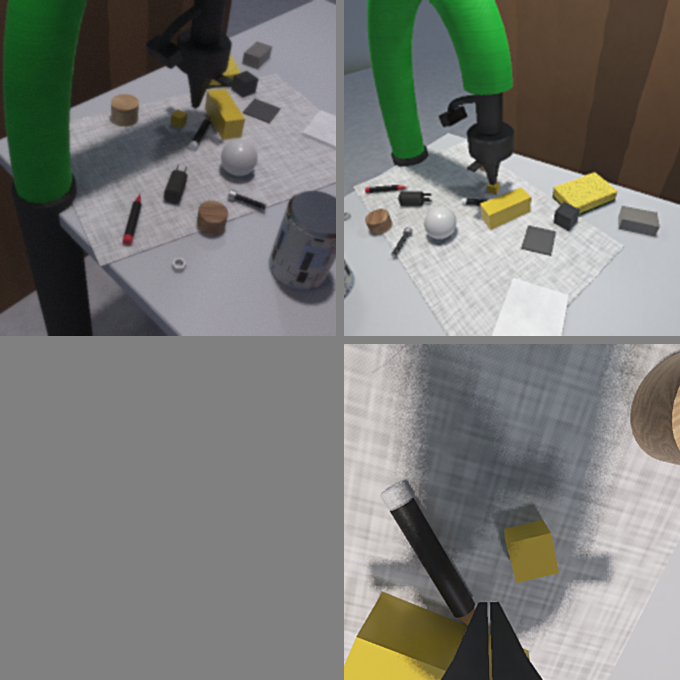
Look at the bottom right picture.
What is the lateral distance, with direction, from the gripper tips to the marker at pixel (429, 551), in millimetres? -> 29 mm to the left
Forward gap along the gripper's pointing direction between gripper tips and the block at pixel (531, 551), in millimetres? -> about 20 mm
Give me the in-plane correction for aiming the gripper at the block at pixel (531, 551). In millimetres, please. -> 20 mm to the right and 19 mm up
Depth of the marker at pixel (429, 551) from the viewer, in millimetres? -> about 157 mm
